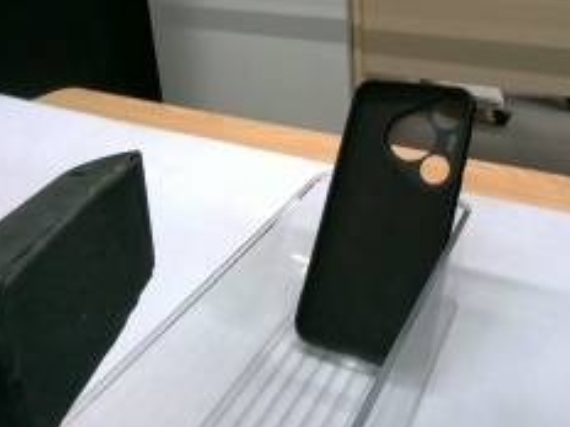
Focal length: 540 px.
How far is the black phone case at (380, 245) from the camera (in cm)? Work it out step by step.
Real size ≈ 16.1 cm
Opposite edges: (352, 353), (422, 87)
Size in the image = sqrt((422 - 352)^2 + (353 - 87)^2) = 275 px
Depth = focal length * real size / size in the image = 540 * 16.1 / 275 = 31.6 cm
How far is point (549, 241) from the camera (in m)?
0.384
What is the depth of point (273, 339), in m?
0.310
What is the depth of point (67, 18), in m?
1.587
